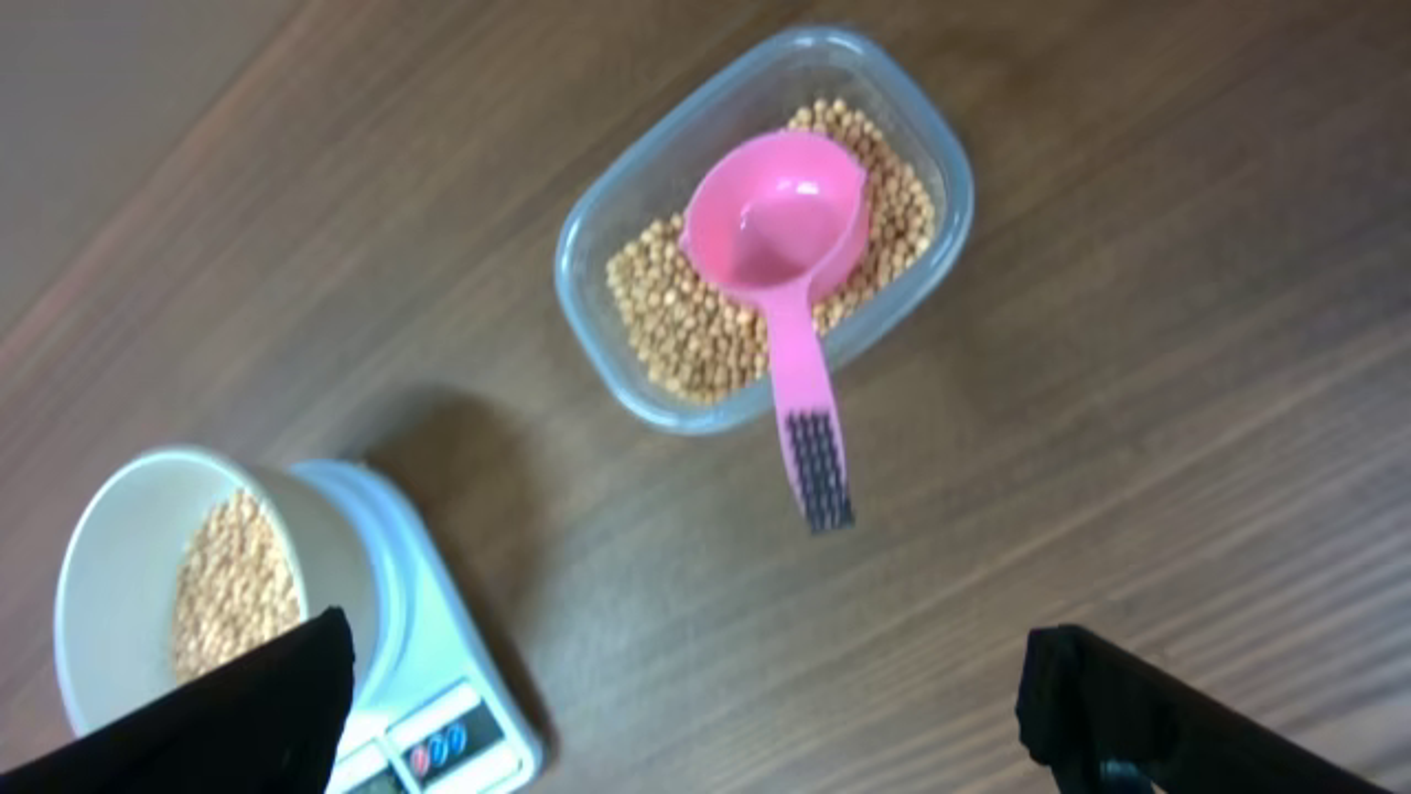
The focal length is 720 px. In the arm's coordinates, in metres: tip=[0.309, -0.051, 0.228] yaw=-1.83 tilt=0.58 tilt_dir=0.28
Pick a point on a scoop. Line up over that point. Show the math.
Scoop: at (777, 210)
Going straight down, the gripper lands at: (844, 530)
Error right in the picture: about -0.036 m
Error up in the picture: about 0.128 m
Picture right, in the arm's axes = (cos(yaw), sin(yaw)) = (cos(-1.83), sin(-1.83)) = (-0.256, -0.967)
Picture up, in the arm's axes = (-sin(yaw), cos(yaw)) = (0.967, -0.256)
Move = error right * picture right + error up * picture up = -0.036 * (-0.256, -0.967) + 0.128 * (0.967, -0.256) = (0.133, 0.002) m
Target = tip + move = (0.309, -0.051) + (0.133, 0.002) = (0.442, -0.049) m
Length of the move = sqrt(0.133^2 + 0.002^2) = 0.133 m
Lined up already (within 0.02 m)? 0.133 >= 0.02, so no
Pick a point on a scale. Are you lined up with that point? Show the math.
Scale: at (437, 735)
Going straight down, the gripper lands at: (844, 530)
Error right in the picture: about -0.222 m
Error up in the picture: about -0.127 m
Picture right, in the arm's axes = (cos(yaw), sin(yaw)) = (cos(-1.83), sin(-1.83)) = (-0.256, -0.967)
Picture up, in the arm's axes = (-sin(yaw), cos(yaw)) = (0.967, -0.256)
Move = error right * picture right + error up * picture up = -0.222 * (-0.256, -0.967) + (-0.127) * (0.967, -0.256) = (-0.066, 0.247) m
Target = tip + move = (0.309, -0.051) + (-0.066, 0.247) = (0.243, 0.196) m
Length of the move = sqrt((-0.066)^2 + 0.247^2) = 0.256 m
Lined up (within 0.02 m)? 0.256 >= 0.02, so no
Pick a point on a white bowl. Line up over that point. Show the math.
White bowl: at (155, 499)
Going straight down, the gripper lands at: (844, 530)
Error right in the picture: about -0.354 m
Error up in the picture: about -0.005 m, after correcting for the viewing angle (in raw pixels, the point is above the landing spot)
Picture right, in the arm's axes = (cos(yaw), sin(yaw)) = (cos(-1.83), sin(-1.83)) = (-0.256, -0.967)
Picture up, in the arm's axes = (-sin(yaw), cos(yaw)) = (0.967, -0.256)
Move = error right * picture right + error up * picture up = -0.354 * (-0.256, -0.967) + (-0.005) * (0.967, -0.256) = (0.086, 0.344) m
Target = tip + move = (0.309, -0.051) + (0.086, 0.344) = (0.395, 0.293) m
Length of the move = sqrt(0.086^2 + 0.344^2) = 0.355 m
Lined up already (within 0.02 m)? 0.355 >= 0.02, so no
